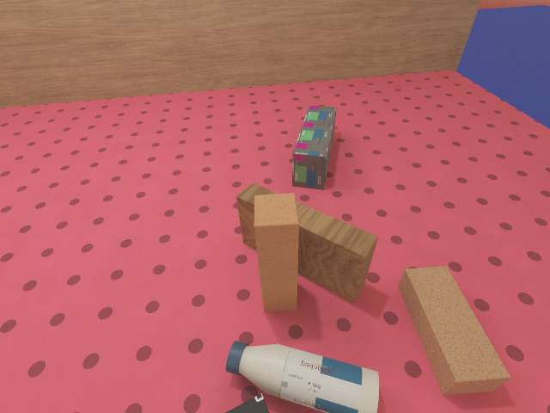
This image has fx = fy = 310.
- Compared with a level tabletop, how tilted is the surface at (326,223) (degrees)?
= 0
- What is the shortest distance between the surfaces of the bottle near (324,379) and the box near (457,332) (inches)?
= 2.6
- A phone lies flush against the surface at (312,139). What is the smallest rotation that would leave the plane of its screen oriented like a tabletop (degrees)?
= 0
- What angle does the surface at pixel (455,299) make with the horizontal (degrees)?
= 0
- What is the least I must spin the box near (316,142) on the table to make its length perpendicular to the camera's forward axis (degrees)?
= 77
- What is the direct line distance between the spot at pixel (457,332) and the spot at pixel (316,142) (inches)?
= 13.5
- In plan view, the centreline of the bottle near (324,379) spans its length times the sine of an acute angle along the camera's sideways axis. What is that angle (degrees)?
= 72
